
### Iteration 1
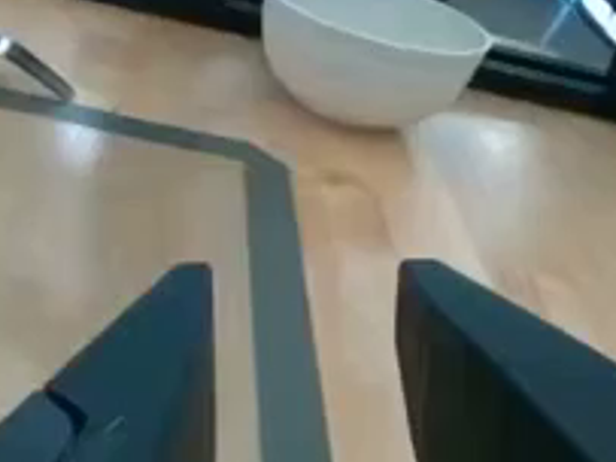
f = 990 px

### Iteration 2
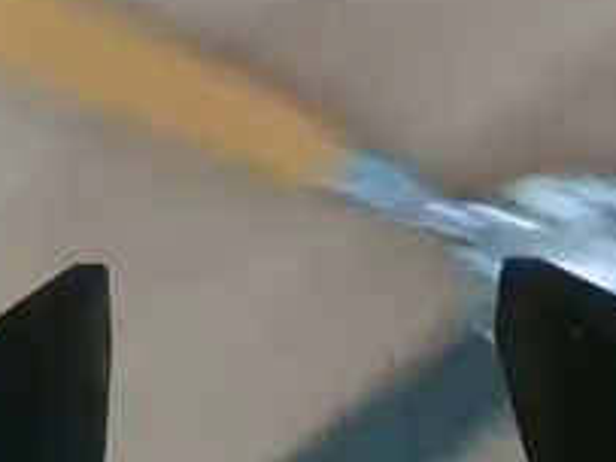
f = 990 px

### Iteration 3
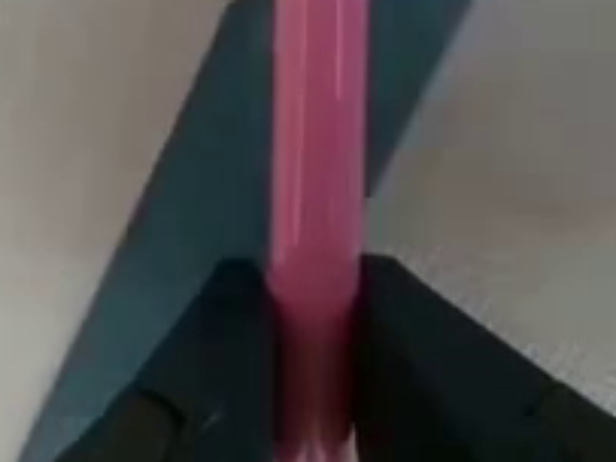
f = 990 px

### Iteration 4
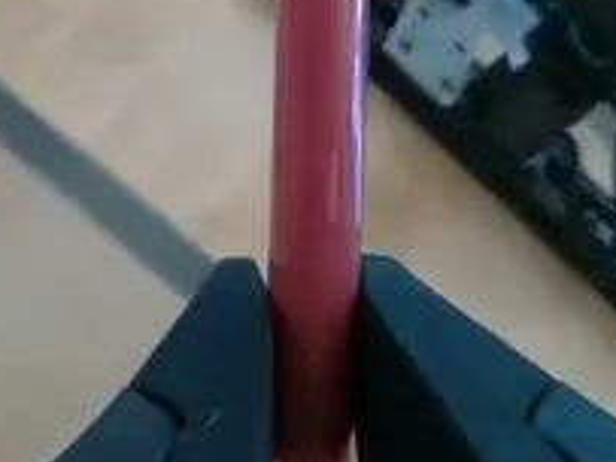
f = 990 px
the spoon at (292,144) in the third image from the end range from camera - 176 millimeters
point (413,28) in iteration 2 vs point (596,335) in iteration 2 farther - point (413,28) in iteration 2
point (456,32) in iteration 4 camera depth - 597 millimeters
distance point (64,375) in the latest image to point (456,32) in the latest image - 370 millimeters
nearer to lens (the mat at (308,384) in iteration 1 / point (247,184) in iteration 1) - the mat at (308,384) in iteration 1
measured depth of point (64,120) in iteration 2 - 169 millimeters
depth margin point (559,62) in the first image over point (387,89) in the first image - 240 millimeters
